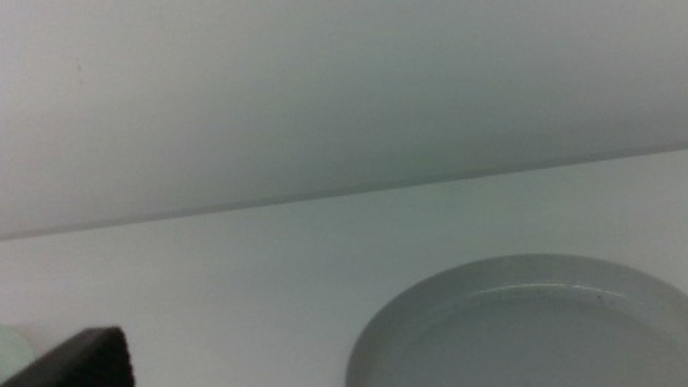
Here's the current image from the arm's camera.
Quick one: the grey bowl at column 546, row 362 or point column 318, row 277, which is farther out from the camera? point column 318, row 277
